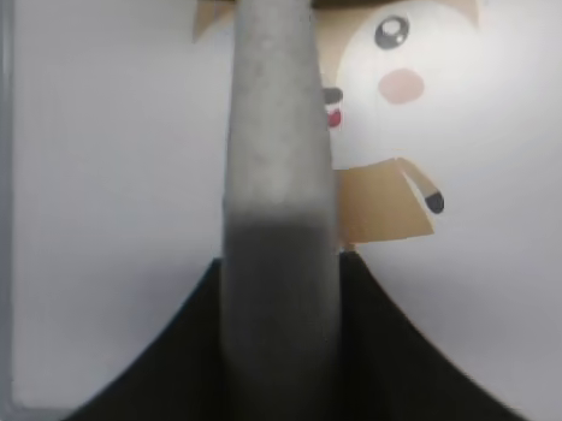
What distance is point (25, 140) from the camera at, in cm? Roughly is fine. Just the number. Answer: 21
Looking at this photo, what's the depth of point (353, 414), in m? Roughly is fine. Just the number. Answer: 0.10
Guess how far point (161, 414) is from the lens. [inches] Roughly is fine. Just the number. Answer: 3
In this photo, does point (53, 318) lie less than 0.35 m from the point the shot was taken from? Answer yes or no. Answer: Yes
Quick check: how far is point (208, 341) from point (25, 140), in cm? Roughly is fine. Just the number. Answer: 15
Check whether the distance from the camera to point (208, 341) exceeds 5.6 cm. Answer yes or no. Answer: Yes
